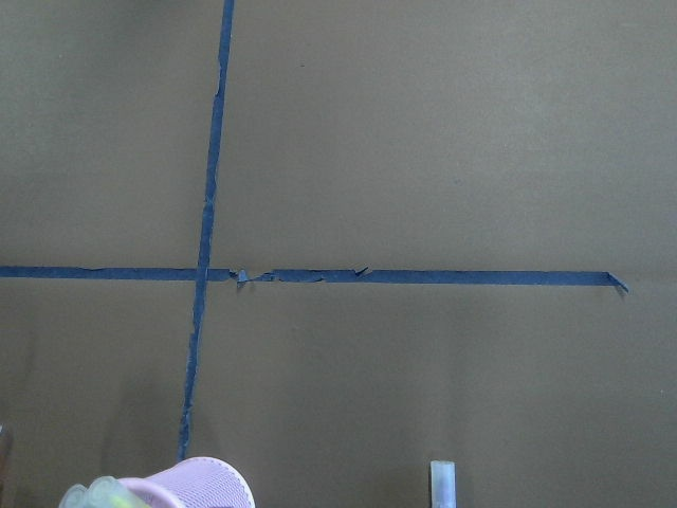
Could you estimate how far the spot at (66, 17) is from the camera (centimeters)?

48.9 cm.

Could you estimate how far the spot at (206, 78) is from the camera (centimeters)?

44.4 cm.

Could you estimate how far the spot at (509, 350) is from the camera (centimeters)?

34.9 cm.

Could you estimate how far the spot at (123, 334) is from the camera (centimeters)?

39.9 cm.

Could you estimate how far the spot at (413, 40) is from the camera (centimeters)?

41.8 cm.

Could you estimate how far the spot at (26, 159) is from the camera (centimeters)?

45.6 cm.

